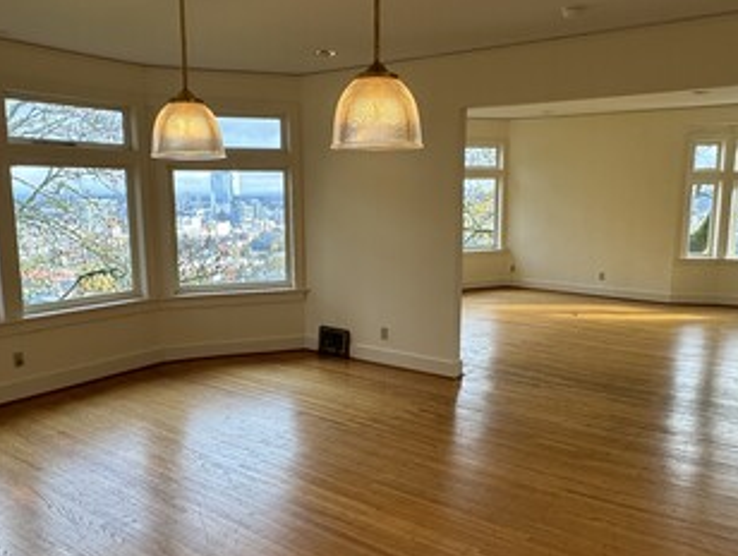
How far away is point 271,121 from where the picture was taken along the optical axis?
20.4 ft

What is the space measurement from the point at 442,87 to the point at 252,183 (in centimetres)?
208

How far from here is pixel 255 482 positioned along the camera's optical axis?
3.52 m

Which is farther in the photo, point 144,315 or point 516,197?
point 516,197

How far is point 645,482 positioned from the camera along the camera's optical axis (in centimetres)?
350

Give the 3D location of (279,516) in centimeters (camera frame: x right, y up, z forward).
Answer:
(-46, -121, 315)

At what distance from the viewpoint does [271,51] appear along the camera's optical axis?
5193 millimetres

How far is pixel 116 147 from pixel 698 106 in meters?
7.62

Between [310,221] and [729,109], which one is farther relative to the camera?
[729,109]

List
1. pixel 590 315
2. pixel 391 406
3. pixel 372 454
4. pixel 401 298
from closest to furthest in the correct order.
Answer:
pixel 372 454 → pixel 391 406 → pixel 401 298 → pixel 590 315

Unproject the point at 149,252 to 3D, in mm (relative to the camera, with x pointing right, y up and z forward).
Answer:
(-2033, 221, 5869)

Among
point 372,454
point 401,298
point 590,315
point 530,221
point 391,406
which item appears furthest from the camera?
point 530,221

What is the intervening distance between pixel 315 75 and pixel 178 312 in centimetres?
262

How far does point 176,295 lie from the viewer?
6078mm

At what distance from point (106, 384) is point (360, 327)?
7.69 feet

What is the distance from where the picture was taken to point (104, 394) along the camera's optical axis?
5157 mm

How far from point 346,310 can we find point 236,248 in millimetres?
1258

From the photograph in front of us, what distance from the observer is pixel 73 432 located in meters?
4.29

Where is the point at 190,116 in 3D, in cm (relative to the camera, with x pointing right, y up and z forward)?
(-90, 81, 322)

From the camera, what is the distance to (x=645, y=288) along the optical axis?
31.2 ft

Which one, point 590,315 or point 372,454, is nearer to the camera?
point 372,454

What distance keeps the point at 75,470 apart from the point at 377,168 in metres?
3.46

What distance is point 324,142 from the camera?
608 cm
